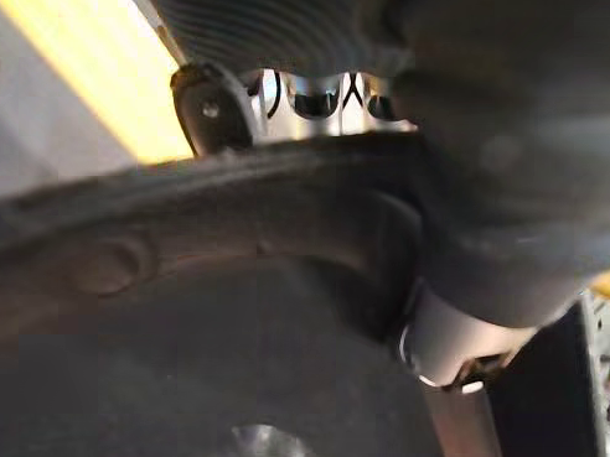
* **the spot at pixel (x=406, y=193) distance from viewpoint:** 7.8 centimetres
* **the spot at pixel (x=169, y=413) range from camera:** 8.9 centimetres
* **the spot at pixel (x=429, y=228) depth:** 6.7 centimetres
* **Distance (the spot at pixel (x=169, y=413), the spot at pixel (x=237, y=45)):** 8.4 centimetres
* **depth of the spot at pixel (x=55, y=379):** 8.2 centimetres
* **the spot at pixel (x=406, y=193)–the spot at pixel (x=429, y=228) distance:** 1.3 centimetres
